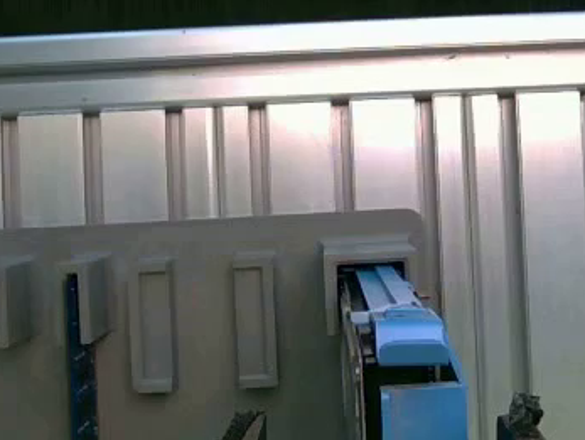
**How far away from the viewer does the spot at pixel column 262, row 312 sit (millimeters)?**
approximately 307 mm

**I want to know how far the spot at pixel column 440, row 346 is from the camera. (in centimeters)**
approximately 15.9 cm

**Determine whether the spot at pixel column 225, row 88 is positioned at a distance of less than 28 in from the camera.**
yes

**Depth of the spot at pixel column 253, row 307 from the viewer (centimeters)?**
approximately 30.8 cm

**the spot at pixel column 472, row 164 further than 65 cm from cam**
no

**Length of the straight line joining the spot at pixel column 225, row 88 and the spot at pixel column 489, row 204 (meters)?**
approximately 0.137 m

